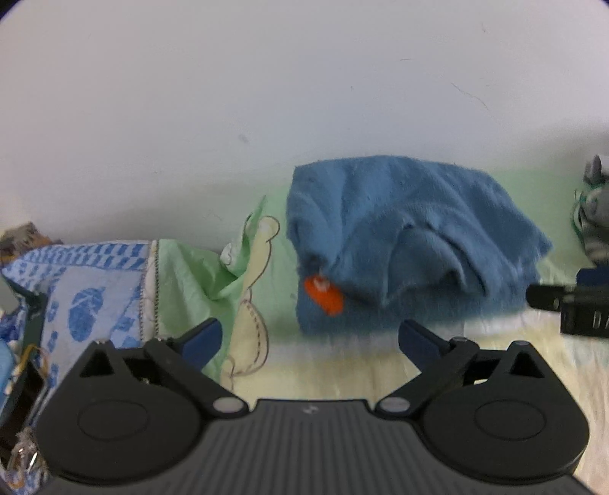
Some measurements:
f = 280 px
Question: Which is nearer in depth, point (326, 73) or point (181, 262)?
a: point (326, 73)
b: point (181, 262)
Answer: a

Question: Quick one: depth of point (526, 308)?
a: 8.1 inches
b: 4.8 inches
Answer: a

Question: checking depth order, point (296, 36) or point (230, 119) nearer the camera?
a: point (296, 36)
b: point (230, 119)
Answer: a

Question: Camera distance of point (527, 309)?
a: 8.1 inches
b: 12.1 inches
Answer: a

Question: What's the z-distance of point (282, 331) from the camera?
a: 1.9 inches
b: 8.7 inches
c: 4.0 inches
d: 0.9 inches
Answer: b

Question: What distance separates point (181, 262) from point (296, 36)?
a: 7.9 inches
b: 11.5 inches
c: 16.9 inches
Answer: b

